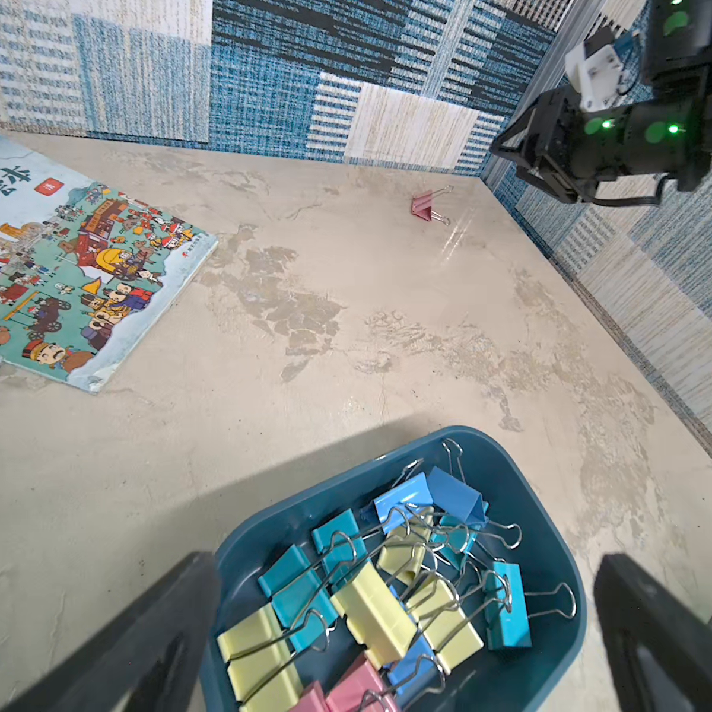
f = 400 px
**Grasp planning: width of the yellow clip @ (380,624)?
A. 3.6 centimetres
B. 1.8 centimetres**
A.

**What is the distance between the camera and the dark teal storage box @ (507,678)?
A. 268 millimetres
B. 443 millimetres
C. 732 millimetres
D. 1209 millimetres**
A.

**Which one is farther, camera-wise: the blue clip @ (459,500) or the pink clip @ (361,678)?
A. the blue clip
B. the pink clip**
A.

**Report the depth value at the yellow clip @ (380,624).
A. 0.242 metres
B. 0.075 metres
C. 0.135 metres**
A.

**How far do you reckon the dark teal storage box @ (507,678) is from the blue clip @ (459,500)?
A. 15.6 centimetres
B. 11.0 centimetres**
B.

